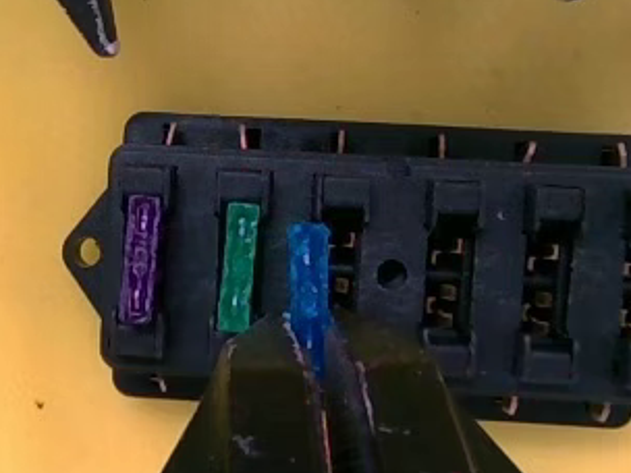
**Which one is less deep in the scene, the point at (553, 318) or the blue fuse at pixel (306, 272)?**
The blue fuse at pixel (306, 272).

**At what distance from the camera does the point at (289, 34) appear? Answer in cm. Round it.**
14 centimetres.

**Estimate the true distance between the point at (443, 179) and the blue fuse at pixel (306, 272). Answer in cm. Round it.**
3 centimetres.

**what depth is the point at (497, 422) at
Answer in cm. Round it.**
15 centimetres.

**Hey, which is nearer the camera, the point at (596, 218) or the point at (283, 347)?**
The point at (283, 347).

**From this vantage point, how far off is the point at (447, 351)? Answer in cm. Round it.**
12 centimetres.

